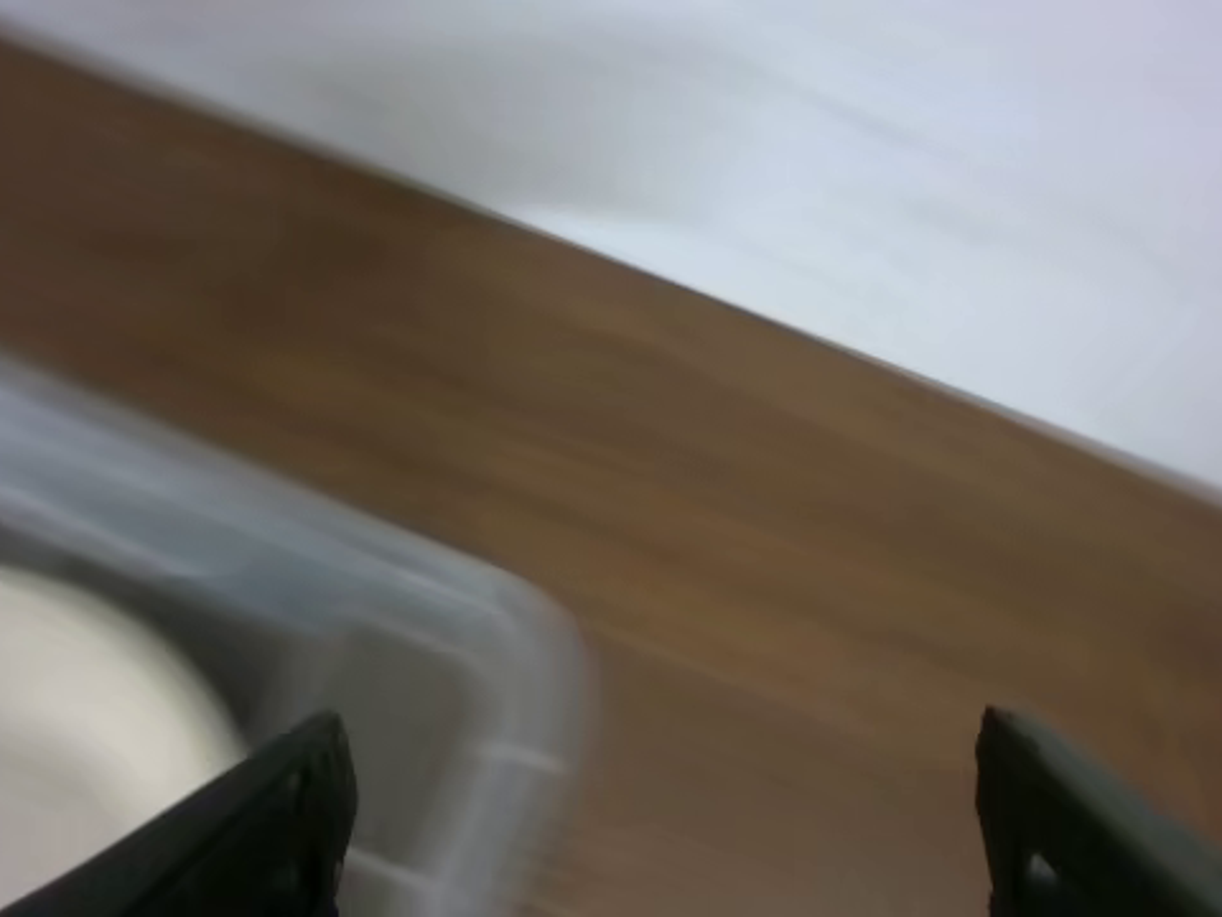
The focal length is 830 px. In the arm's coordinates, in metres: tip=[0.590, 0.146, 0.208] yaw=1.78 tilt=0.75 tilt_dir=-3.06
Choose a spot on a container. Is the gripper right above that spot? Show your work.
Container: pixel (324, 612)
Where the gripper would land: (574, 732)
Gap right in the picture ≈ -0.093 m
Gap up in the picture ≈ 0.040 m
Picture right, in the arm's axes = (cos(yaw), sin(yaw)) = (cos(1.78), sin(1.78)) = (-0.208, 0.978)
Picture up, in the arm's axes = (-sin(yaw), cos(yaw)) = (-0.978, -0.208)
Move = gap right × picture right + gap up × picture up = -0.093 × (-0.208, 0.978) + 0.040 × (-0.978, -0.208) = (-0.020, -0.099) m
New position = tip + move = (0.590, 0.146) + (-0.020, -0.099) = (0.570, 0.047) m
Length of the move = √((-0.020)² + (-0.099)²) = 0.101 m
Lined up (within 0.02 m)? 0.101 ≥ 0.02, so no
